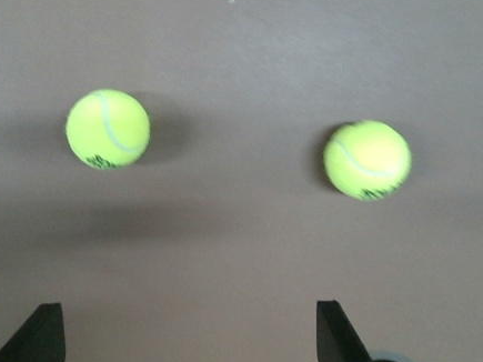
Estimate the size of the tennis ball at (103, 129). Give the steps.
Physical size ≈ 6.7 cm
Opposite edges: (66, 129), (149, 129)
Size in pixels = 149 - 66 = 83 px
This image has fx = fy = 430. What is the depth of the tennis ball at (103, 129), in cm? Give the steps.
Depth = focal length * physical size / size in pixels = 430 * 6.7 / 83 = 34.7 cm
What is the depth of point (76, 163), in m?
0.40
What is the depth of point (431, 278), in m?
0.42
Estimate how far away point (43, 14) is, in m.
0.38
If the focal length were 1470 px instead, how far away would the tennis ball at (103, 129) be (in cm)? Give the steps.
Depth = focal length * physical size / size in pixels = 1470 * 6.7 / 83 = 118.7 cm
